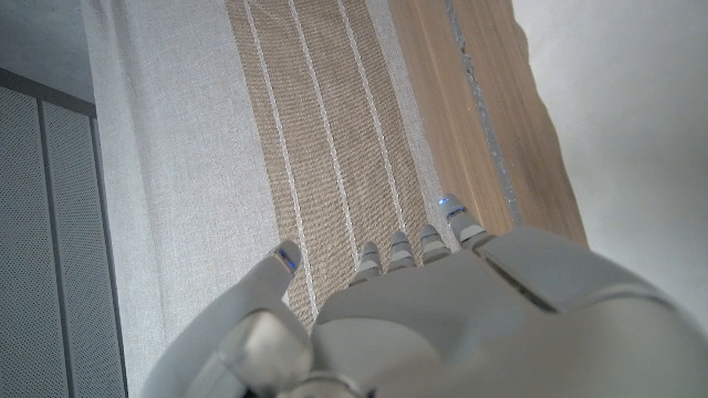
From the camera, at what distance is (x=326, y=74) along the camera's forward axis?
0.577 meters

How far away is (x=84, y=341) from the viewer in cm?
105.9

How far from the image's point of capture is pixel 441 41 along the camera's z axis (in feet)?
1.021

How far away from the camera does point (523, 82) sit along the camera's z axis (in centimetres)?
18.0

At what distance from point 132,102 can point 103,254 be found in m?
0.907

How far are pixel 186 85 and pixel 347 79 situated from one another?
41.9 centimetres

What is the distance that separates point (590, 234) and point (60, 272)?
5.610ft

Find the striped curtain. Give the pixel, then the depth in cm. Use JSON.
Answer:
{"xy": [321, 122], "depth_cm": 56.6}

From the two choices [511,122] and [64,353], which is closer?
[511,122]

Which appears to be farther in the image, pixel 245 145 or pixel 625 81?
pixel 245 145

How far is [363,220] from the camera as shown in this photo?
1.758 ft

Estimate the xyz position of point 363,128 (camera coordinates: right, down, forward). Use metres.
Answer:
(0.033, -0.158, 0.551)

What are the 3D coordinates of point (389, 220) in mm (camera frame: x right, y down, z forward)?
(89, 29, 528)

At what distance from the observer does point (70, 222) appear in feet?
3.725

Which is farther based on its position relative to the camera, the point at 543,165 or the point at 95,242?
the point at 95,242

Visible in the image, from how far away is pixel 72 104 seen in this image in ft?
4.092

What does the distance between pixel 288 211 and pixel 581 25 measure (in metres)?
0.515

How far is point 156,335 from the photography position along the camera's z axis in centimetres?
59.7
